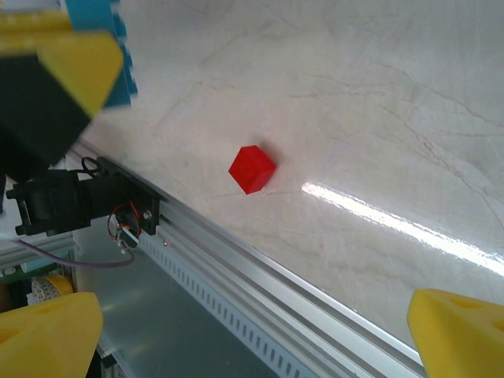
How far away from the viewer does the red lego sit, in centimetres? 27.4
